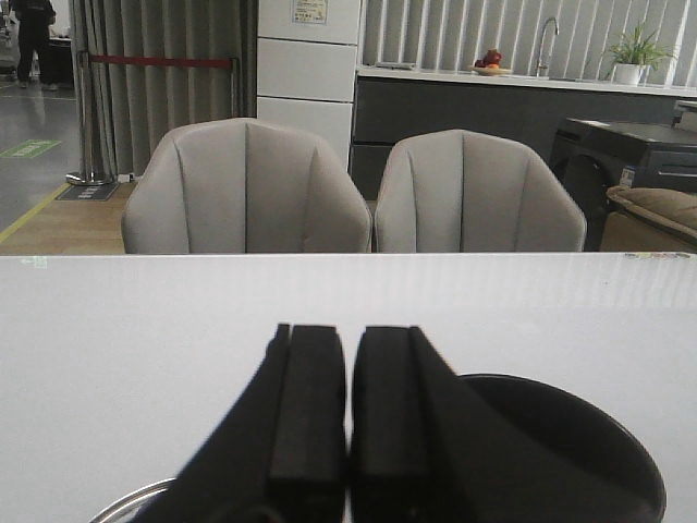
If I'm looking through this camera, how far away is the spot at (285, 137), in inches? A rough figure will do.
46 inches.
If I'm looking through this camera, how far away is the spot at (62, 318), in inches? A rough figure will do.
26 inches.
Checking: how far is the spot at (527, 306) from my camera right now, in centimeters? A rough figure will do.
78 centimeters.
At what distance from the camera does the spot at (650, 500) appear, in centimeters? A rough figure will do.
34 centimeters.
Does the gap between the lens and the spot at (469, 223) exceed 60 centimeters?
Yes.
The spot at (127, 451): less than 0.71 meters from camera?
Yes.
